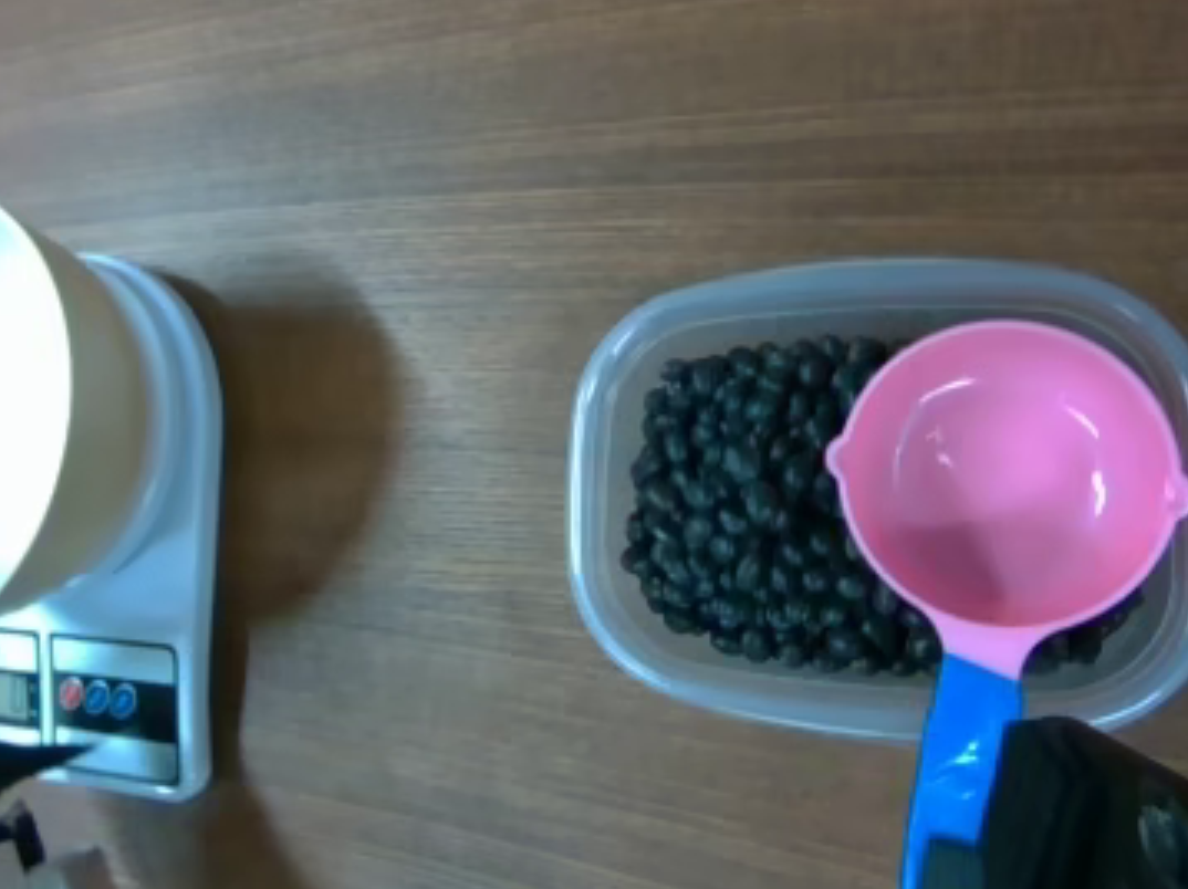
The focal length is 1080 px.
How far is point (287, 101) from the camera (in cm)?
46.2
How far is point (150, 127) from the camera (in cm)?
49.1
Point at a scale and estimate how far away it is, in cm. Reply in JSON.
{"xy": [81, 671], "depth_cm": 43.5}
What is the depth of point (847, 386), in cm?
30.4
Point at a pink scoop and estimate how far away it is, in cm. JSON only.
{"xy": [1000, 456], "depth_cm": 27.7}
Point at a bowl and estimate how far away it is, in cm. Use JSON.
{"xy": [884, 296], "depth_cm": 28.8}
